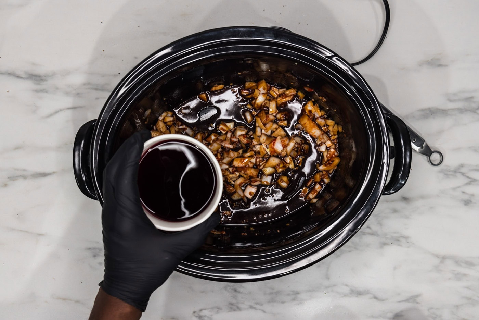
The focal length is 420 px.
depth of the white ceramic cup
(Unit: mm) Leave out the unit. 456
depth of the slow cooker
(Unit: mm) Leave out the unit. 531
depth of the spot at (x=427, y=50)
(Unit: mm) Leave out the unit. 606
